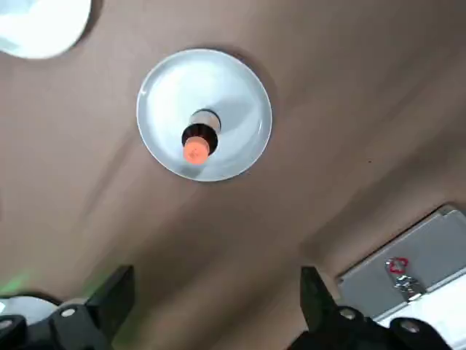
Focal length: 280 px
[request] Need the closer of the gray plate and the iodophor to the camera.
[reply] the iodophor
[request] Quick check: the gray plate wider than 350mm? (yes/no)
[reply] no
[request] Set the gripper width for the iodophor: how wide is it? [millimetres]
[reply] 42mm
